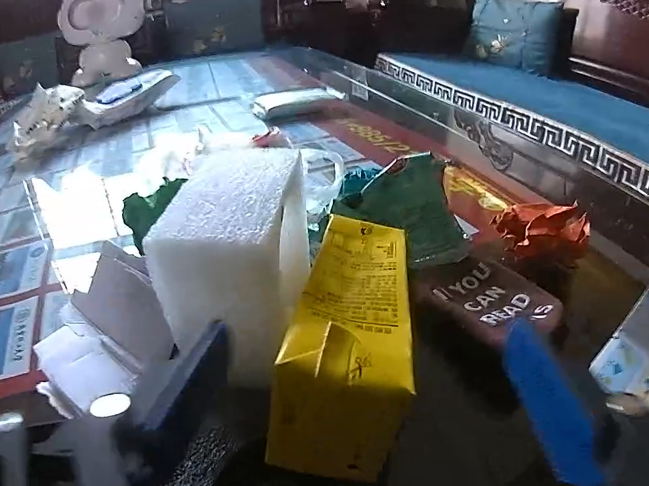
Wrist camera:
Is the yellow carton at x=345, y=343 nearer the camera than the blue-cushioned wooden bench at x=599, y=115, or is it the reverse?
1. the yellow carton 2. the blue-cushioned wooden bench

1. the yellow carton

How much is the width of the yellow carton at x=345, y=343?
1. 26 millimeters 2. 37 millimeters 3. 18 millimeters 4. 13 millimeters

2. 37 millimeters

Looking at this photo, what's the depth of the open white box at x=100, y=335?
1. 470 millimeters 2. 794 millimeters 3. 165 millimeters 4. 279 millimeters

3. 165 millimeters

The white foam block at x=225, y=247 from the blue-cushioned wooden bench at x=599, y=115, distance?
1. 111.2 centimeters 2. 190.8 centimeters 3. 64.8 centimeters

1. 111.2 centimeters

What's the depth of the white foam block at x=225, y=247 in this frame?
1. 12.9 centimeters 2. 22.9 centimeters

1. 12.9 centimeters

